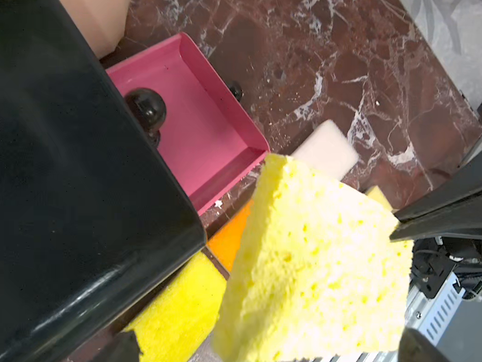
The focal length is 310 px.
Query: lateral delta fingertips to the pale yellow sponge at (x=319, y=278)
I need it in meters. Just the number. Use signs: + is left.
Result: -0.02
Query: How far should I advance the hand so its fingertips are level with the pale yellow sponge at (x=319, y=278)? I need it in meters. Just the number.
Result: 0.04
